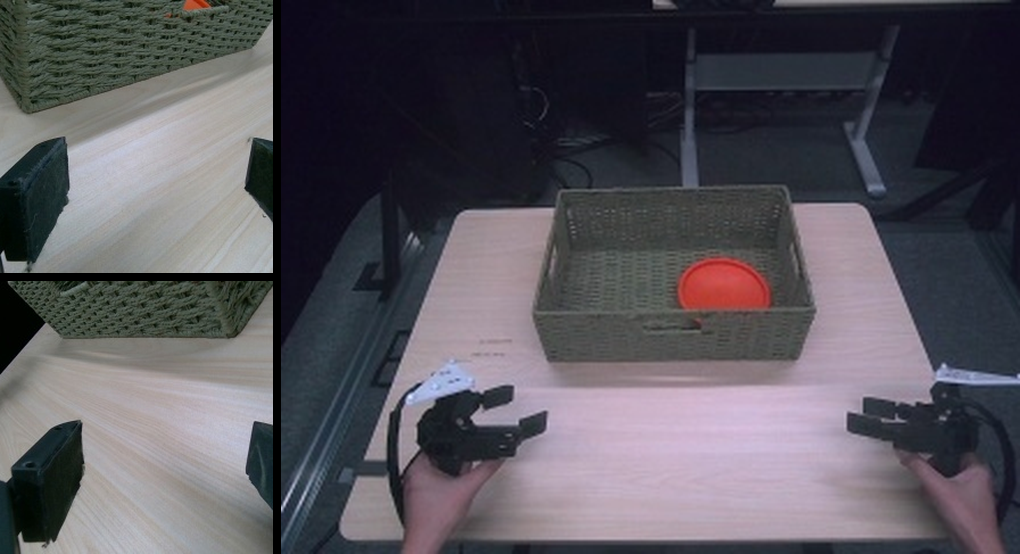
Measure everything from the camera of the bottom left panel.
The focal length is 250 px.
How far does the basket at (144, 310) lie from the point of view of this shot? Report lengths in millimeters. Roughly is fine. 229
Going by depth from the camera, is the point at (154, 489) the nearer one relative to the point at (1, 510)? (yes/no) no
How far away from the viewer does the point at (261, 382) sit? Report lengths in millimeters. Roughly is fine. 147
